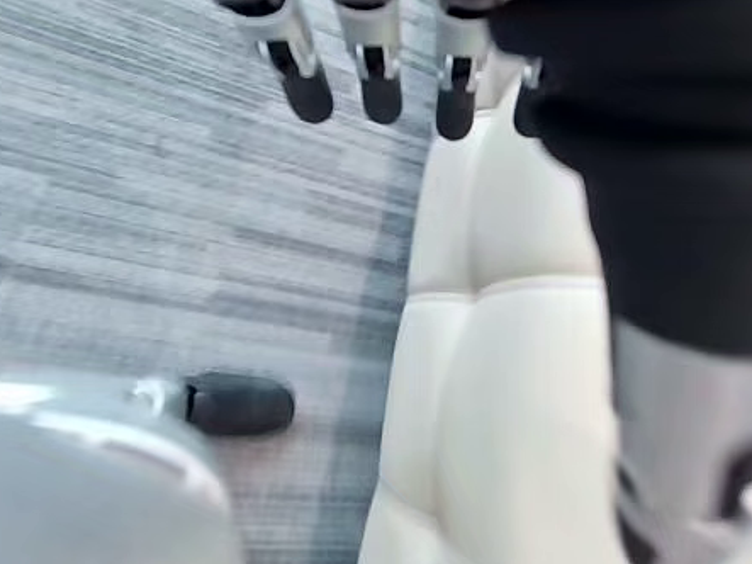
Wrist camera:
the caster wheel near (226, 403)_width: 6 cm.
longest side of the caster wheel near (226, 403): 10 cm.
